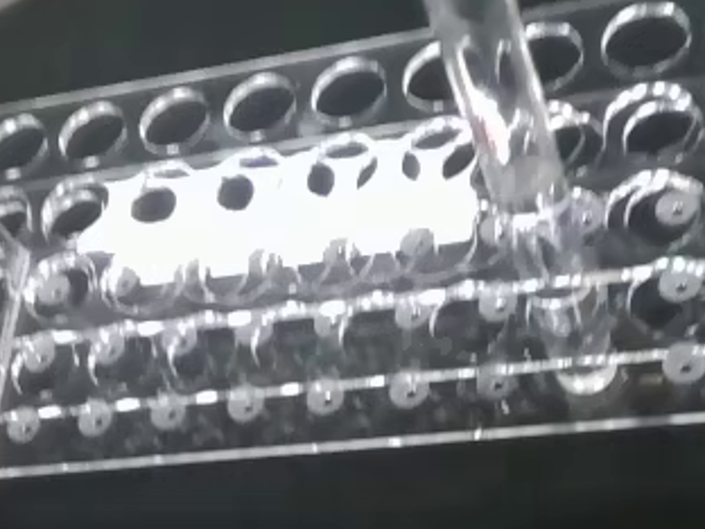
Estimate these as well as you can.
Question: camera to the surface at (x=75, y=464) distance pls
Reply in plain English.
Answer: I'd estimate 39.0 centimeters.

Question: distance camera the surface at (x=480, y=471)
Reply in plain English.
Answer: Close to 35.2 centimeters.

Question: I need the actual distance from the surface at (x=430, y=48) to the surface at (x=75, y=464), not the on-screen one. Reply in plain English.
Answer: Roughly 15.4 centimeters in a straight line.

